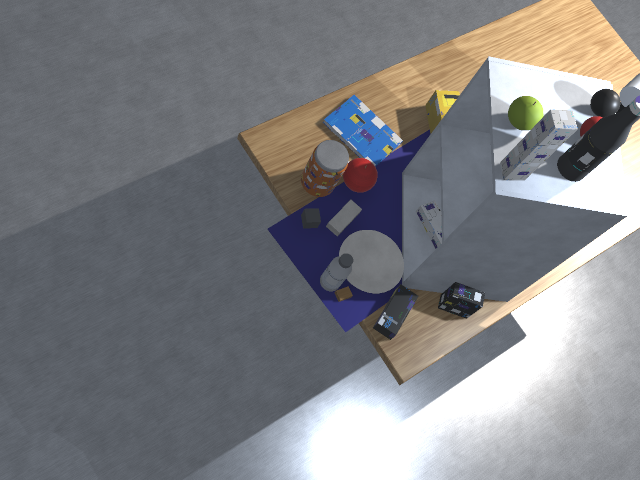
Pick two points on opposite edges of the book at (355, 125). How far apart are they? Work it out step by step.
True size ~ 17.3 cm
Edge pixels: (337, 108), (387, 154)
Size in the image = sqrt((387 - 337)**2 + (154 - 108)**2) = 68 px
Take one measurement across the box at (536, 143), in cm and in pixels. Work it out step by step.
True size ~ 5.6 cm
Edge pixels: (527, 134), (549, 156)
Size in the image = sqrt((549 - 527)**2 + (156 - 134)**2) = 31 px
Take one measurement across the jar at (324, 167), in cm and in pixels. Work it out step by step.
True size ~ 8.3 cm
Edge pixels: (309, 159), (340, 176)
Size in the image = sqrt((340 - 309)**2 + (176 - 159)**2) = 35 px
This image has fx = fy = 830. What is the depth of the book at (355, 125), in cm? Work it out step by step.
Depth = focal length * true size / size in the image = 830 * 17.3 / 68 = 211.2 cm
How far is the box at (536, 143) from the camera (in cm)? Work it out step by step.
Depth = focal length * true size / size in the image = 830 * 5.6 / 31 = 149.9 cm
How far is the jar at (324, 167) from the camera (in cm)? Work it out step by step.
Depth = focal length * true size / size in the image = 830 * 8.3 / 35 = 196.8 cm
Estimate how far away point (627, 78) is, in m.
2.43
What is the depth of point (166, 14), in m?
3.02
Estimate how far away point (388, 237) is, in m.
1.99
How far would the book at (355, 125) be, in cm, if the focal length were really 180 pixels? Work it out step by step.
Depth = focal length * true size / size in the image = 180 * 17.3 / 68 = 45.8 cm
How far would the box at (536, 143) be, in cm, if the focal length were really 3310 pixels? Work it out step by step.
Depth = focal length * true size / size in the image = 3310 * 5.6 / 31 = 597.9 cm
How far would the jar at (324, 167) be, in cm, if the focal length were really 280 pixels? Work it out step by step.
Depth = focal length * true size / size in the image = 280 * 8.3 / 35 = 66.4 cm
